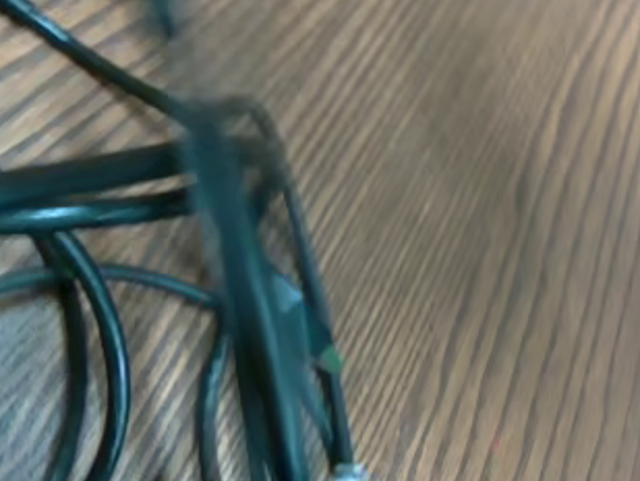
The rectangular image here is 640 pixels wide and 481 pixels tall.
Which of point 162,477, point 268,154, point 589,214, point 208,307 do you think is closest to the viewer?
point 162,477

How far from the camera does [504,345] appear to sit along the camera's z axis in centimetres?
22.8

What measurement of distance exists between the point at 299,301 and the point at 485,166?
0.100 meters

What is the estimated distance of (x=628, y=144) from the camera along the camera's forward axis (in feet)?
0.992

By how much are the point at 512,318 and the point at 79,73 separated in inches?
6.26

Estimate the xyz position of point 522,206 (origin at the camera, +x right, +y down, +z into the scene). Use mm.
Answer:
(76, -13, 255)

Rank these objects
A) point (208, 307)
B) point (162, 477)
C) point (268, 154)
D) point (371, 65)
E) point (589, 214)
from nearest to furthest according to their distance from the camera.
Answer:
point (162, 477) < point (208, 307) < point (268, 154) < point (371, 65) < point (589, 214)

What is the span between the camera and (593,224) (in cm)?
27.2

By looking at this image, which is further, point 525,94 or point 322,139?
point 525,94

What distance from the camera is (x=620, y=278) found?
26.8 centimetres

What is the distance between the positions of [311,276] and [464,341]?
58 mm

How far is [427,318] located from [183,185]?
0.286ft

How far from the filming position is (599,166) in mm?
287

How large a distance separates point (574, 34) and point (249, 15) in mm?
164

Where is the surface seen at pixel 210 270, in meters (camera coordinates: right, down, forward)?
(-0.030, 0.008, 0.185)

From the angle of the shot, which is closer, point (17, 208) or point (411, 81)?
point (17, 208)

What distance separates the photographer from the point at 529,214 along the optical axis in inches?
10.07

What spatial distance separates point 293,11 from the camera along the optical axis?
0.235 meters

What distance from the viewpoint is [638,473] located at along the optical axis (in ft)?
0.777

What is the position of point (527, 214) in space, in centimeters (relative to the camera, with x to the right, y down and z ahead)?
(7.7, -0.9, 25.5)

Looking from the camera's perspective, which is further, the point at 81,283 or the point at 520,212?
the point at 520,212

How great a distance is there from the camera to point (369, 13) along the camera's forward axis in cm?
25.3

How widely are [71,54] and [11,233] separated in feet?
0.182
